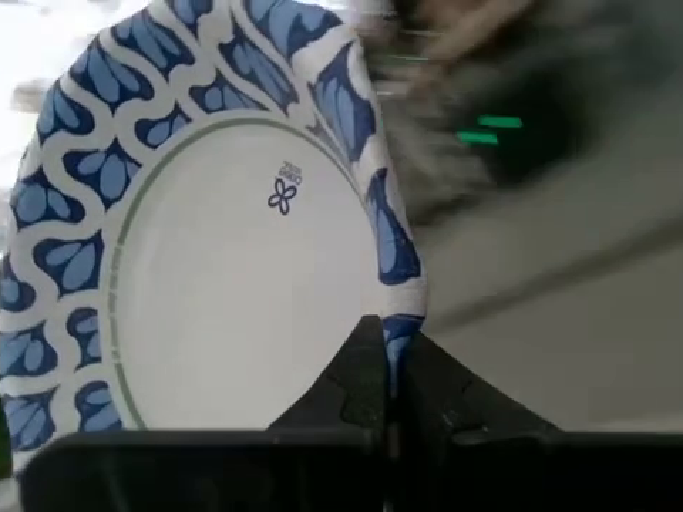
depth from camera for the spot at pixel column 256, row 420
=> 157mm
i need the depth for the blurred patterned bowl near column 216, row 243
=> 173mm
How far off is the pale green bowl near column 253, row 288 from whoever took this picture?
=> This photo doesn't show any pale green bowl.
